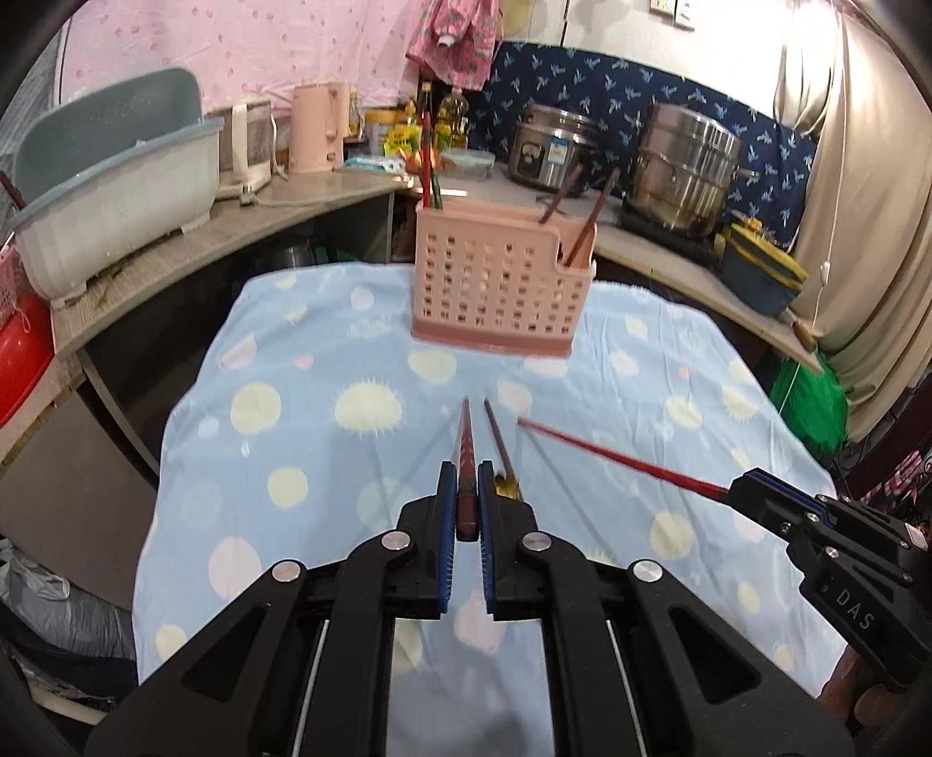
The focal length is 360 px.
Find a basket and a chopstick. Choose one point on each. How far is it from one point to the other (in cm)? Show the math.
Basket: at (493, 287), depth ≈ 35.2 cm
Chopstick: at (577, 246), depth ≈ 36.2 cm
Difference across the image ≈ 10.9 cm
Depth difference = 36.2 - 35.2 = 1.0 cm
Distance = √(difference across the image² + depth difference²) = √(10.9² + 1.0²) = 10.9 cm
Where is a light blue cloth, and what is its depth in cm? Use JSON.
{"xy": [315, 418], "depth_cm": 29.4}
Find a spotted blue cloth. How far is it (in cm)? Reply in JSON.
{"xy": [613, 90], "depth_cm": 81.8}
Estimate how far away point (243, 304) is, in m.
0.388
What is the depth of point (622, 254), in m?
0.651
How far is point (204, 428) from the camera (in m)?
0.263
